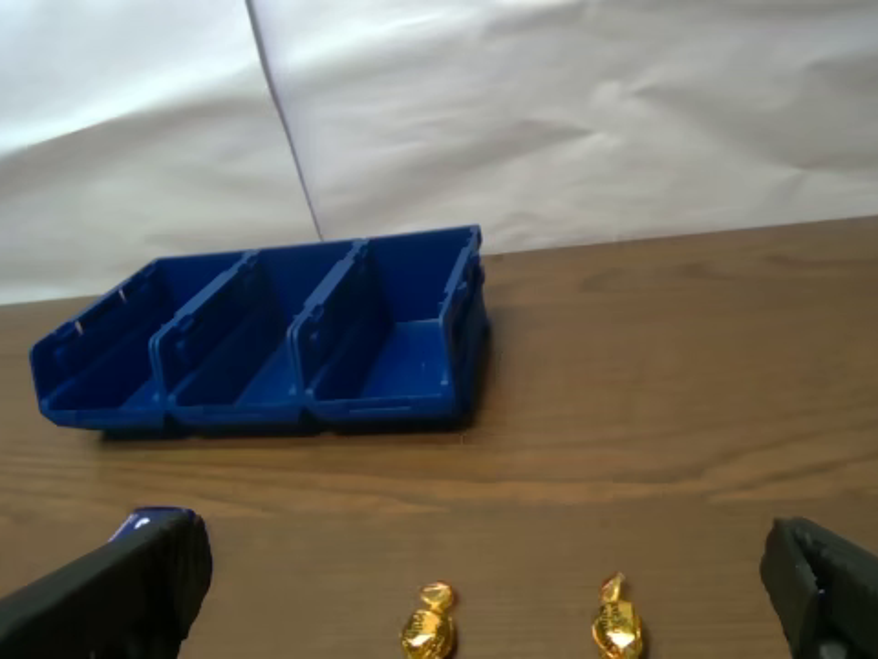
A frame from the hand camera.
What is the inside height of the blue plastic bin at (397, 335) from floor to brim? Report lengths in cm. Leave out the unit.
7.8
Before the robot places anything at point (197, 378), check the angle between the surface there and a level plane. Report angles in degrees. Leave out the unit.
83
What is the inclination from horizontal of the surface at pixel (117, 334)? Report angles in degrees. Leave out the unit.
87
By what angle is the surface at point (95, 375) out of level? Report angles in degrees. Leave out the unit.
84
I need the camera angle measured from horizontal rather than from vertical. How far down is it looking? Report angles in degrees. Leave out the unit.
29
